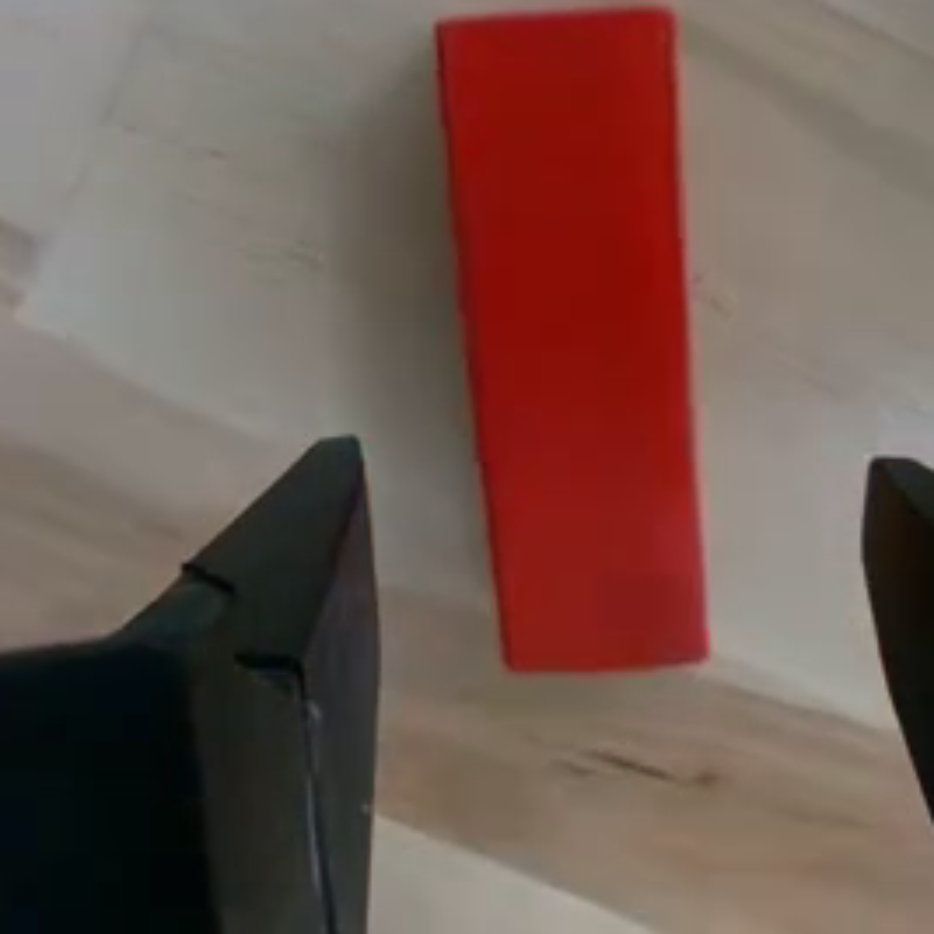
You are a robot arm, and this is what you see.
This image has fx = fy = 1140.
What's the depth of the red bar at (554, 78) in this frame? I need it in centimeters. 11.3 cm or so.
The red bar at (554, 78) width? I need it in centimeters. About 2.4 cm.
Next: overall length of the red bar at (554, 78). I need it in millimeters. Probably 75 mm.
